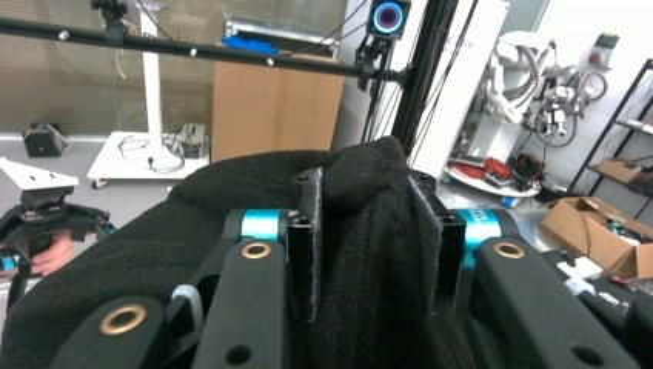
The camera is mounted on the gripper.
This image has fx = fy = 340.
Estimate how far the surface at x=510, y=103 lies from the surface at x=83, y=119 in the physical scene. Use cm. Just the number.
303
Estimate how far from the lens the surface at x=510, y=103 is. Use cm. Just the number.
242
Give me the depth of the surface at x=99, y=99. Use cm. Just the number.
227
